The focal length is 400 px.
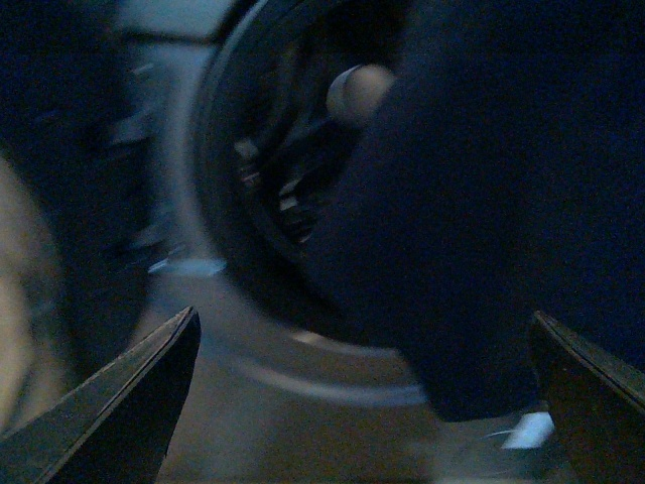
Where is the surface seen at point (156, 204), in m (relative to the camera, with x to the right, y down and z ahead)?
(-0.132, -0.035, 0.320)

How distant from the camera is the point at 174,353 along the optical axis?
84 mm

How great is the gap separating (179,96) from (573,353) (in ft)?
0.95

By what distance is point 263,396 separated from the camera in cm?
45.2

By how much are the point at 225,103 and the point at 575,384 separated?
283 mm

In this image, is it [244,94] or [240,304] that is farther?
[240,304]

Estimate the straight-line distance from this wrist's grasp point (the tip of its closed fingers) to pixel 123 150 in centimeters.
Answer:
23.5

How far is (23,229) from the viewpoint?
21.5 cm

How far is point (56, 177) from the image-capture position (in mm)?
225

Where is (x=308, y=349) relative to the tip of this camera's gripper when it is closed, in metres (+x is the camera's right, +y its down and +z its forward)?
(-0.024, 0.088, 0.321)

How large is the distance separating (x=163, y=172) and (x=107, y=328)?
0.409 feet

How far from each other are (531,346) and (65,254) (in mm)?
252

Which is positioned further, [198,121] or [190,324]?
[198,121]

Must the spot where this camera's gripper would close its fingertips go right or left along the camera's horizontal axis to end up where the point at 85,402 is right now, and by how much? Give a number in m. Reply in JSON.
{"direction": "left", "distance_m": 0.050}

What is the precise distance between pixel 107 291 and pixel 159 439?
235 mm

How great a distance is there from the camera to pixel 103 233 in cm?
26.7

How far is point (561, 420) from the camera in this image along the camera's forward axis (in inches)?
3.39

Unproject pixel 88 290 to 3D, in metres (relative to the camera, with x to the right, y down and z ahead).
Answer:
(-0.156, 0.029, 0.266)

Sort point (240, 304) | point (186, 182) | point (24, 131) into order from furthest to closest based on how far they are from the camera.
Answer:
1. point (240, 304)
2. point (186, 182)
3. point (24, 131)

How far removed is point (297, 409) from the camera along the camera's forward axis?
1.528 ft

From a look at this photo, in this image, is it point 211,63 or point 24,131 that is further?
point 211,63

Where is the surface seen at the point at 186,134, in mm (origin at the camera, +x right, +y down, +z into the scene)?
(-102, -86, 303)

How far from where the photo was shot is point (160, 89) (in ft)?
0.93

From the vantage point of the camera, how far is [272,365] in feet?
1.41

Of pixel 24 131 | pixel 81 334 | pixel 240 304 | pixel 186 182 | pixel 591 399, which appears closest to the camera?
pixel 591 399

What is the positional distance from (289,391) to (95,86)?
1.144 feet

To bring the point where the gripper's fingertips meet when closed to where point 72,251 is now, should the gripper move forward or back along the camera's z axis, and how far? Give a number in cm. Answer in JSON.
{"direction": "forward", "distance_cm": 14.5}
